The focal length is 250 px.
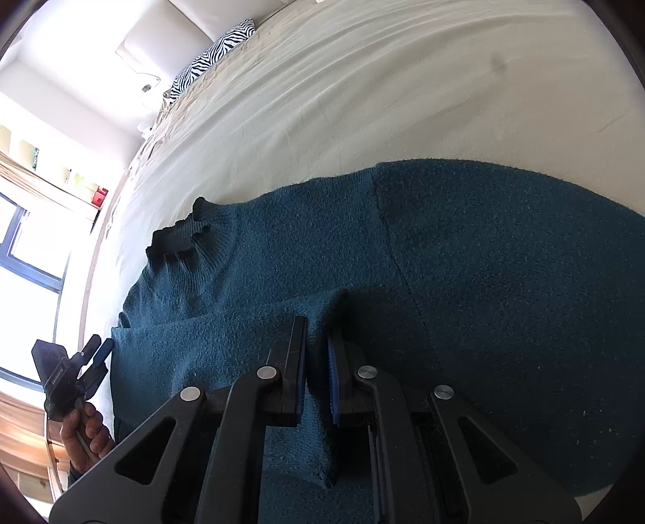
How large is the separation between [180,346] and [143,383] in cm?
10.3

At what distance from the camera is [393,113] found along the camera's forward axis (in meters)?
0.164

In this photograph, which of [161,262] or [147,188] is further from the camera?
[147,188]

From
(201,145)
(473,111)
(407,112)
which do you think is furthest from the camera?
(201,145)

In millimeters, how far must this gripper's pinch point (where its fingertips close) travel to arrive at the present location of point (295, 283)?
28

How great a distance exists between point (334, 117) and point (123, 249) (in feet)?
1.636

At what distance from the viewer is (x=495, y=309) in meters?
0.080

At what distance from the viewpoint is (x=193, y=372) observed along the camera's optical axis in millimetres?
150

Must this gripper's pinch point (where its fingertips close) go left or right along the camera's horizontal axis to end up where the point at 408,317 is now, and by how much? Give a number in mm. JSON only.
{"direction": "right", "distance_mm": 37}

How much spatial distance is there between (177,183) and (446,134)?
15.12 inches

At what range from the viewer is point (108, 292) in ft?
1.352

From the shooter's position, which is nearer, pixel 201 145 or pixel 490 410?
pixel 490 410

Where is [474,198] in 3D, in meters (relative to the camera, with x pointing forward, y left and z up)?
(0.099, -0.074, 0.029)

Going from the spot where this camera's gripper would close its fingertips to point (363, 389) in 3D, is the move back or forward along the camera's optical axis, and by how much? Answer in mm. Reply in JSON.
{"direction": "back", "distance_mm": 61}

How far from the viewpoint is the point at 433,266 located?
3.95 inches

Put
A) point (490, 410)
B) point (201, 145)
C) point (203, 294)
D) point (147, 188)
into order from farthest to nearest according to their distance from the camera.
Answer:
point (147, 188) > point (201, 145) > point (203, 294) > point (490, 410)

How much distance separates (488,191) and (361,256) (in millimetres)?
72

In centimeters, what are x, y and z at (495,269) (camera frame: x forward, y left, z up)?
(8.4, -7.3, -0.4)

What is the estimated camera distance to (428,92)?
152mm

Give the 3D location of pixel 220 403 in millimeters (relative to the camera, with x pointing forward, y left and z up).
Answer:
(62, 29, -44)

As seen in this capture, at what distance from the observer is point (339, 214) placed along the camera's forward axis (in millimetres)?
138

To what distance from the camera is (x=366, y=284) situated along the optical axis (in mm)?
115

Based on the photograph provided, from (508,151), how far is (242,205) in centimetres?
19.6

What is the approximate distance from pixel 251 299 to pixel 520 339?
14.8cm

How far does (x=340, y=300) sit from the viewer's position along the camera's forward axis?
113 millimetres

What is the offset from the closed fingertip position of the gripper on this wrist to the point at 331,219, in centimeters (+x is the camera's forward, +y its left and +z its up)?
(1.1, -0.7, 5.9)

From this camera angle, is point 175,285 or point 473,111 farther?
point 175,285
